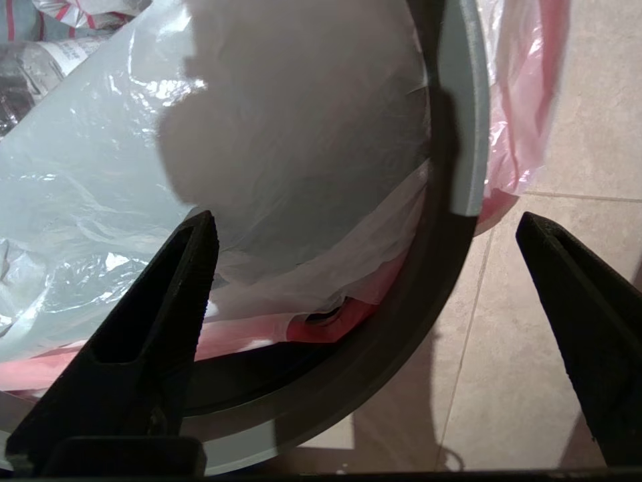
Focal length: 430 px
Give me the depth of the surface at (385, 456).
Roughly 58.2 cm
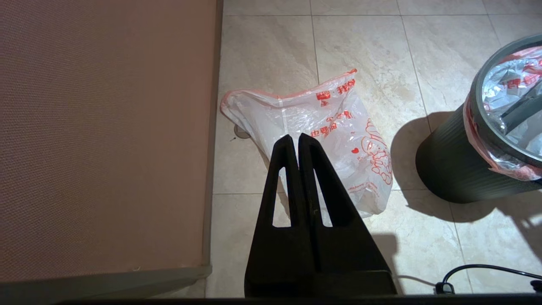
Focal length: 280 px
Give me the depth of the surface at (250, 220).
Roughly 66.6 cm
